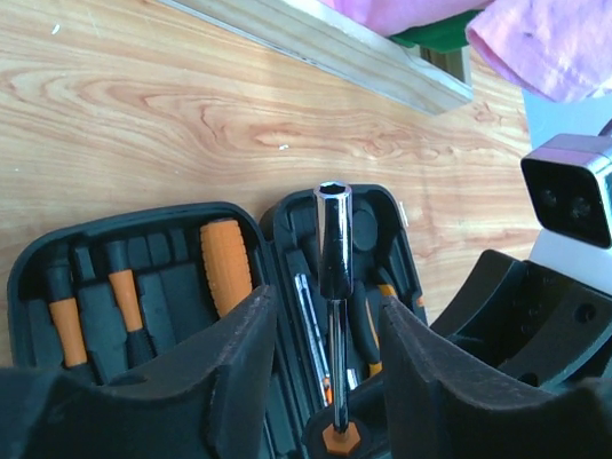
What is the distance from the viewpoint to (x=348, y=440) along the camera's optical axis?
0.160 metres

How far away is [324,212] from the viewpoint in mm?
115

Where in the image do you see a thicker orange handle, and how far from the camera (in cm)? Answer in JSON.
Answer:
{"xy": [227, 266], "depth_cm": 26.8}

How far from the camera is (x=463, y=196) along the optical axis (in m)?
0.536

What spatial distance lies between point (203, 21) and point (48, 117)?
13.5 cm

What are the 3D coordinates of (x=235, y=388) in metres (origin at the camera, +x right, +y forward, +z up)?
(-0.011, 0.067, -0.024)

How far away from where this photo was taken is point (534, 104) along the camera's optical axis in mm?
736

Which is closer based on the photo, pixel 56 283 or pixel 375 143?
pixel 56 283

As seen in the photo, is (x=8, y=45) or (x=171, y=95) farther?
(x=171, y=95)

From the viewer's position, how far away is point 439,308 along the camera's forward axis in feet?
1.523

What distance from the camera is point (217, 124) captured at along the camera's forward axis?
32.1cm

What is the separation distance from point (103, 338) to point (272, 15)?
0.244 m

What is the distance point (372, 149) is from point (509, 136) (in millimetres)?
334

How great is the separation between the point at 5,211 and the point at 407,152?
0.361 metres

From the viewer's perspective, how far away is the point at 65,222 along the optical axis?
9.71 inches

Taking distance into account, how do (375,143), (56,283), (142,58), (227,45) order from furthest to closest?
(375,143) > (227,45) > (142,58) > (56,283)

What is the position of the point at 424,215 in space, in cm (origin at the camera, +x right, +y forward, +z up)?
(12.8, 47.4, 1.5)

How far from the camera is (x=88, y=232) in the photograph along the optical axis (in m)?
0.224
